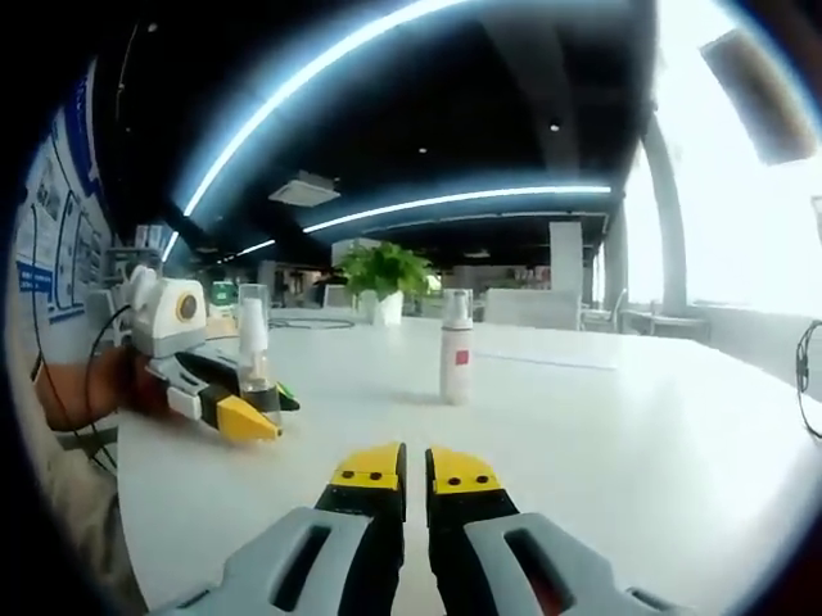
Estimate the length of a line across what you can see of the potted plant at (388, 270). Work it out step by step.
Physical span ≈ 25.5 cm
Edge pixels: (360, 302), (405, 251)
Span in pixels = √((405 - 360)² + (302 - 251)²) = 68 px
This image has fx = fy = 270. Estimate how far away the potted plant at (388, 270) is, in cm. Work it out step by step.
Depth = focal length × physical span / span in pixels = 270 × 25.5 / 68 = 101.2 cm
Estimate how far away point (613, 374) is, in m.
0.375
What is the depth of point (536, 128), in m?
2.200
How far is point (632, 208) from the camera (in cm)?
267.0
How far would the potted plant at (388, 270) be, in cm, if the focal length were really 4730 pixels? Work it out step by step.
Depth = focal length × physical span / span in pixels = 4730 × 25.5 / 68 = 1773.8 cm
